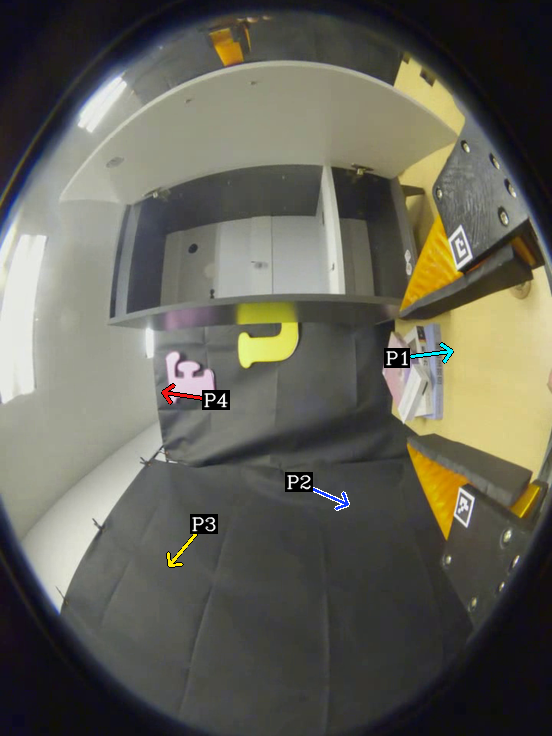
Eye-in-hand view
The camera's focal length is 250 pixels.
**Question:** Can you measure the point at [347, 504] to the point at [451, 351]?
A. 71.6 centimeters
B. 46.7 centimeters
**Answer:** A

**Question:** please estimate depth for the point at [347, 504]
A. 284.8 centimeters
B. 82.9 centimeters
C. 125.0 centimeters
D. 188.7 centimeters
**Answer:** B

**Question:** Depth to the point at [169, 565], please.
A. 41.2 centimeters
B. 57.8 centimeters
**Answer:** B

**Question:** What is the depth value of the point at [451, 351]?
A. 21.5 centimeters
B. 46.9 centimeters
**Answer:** B

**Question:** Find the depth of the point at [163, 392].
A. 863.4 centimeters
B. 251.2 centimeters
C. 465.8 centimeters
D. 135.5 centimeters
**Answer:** D

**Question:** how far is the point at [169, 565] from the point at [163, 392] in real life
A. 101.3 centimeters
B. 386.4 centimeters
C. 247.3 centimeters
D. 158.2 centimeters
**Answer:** A

